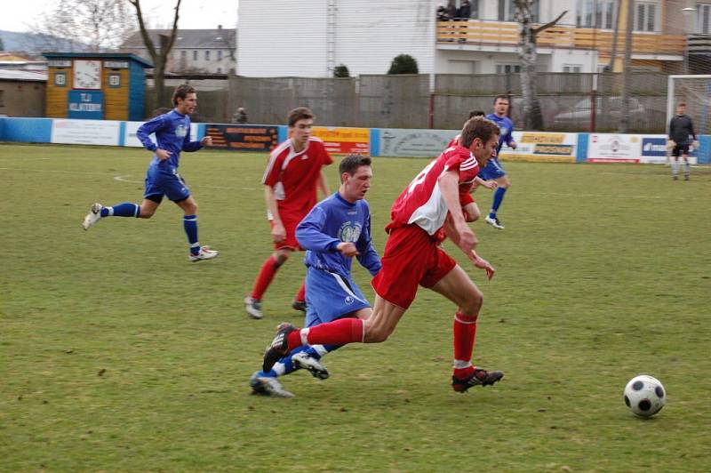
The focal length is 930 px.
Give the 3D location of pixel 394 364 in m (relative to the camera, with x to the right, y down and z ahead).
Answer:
(0.28, 0.91, 6.66)

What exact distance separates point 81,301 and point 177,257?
277 cm

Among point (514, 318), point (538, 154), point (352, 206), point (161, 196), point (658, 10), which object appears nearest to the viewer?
point (352, 206)

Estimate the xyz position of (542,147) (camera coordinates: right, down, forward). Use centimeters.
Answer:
(576, -275, 2877)

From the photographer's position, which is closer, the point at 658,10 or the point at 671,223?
the point at 671,223

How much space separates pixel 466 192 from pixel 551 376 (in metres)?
1.41

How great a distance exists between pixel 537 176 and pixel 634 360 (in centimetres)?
1703

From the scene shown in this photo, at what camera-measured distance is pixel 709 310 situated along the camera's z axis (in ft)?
27.6

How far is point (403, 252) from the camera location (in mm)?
5582

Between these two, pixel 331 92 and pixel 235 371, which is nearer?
pixel 235 371

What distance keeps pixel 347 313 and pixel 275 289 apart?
12.4 feet

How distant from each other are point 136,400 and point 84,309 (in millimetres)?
2920

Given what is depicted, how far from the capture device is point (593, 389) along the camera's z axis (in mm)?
5988

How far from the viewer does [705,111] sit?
2681cm

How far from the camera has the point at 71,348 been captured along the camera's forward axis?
22.8 feet

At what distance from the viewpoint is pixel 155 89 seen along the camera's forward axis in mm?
42500

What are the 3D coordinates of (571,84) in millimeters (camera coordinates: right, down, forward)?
(9137, -6424, 39625)

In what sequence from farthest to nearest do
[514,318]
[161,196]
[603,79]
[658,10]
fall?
[658,10]
[603,79]
[161,196]
[514,318]

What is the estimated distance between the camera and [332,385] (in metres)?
6.12

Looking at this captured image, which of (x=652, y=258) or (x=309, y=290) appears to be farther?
(x=652, y=258)

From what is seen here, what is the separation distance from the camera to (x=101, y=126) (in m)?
34.1

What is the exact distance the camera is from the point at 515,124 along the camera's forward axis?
36.4m

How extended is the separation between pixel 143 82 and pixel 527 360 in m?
37.9
